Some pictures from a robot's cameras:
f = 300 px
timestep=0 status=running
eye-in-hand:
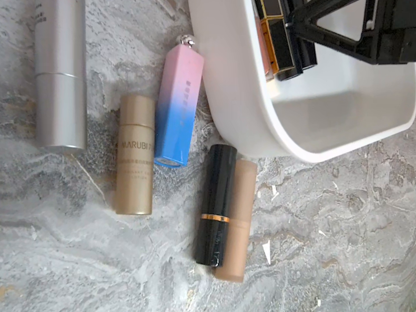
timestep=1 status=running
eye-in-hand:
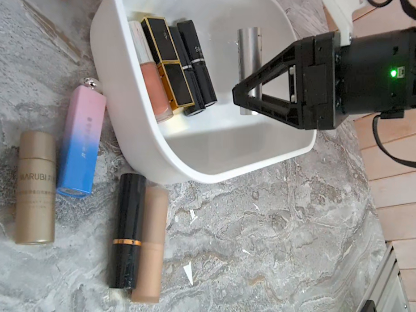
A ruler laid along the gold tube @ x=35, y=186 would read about 2.5 in.
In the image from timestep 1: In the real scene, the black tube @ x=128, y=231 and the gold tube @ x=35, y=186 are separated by 2.5 in, point to point.
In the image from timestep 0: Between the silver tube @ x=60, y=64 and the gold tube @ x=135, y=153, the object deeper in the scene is the gold tube.
